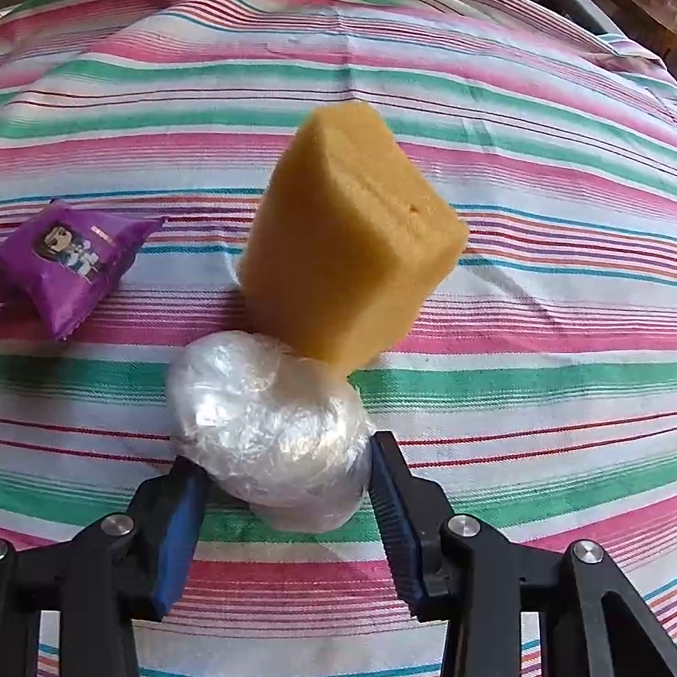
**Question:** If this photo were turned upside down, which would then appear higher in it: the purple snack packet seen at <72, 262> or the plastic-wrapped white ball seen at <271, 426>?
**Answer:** The plastic-wrapped white ball.

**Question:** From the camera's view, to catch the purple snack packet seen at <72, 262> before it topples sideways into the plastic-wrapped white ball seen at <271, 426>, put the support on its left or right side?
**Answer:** Right.

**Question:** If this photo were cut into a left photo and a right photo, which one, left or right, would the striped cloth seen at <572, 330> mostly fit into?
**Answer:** Right.

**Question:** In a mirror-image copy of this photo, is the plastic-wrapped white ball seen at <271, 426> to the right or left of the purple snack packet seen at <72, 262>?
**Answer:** Left.

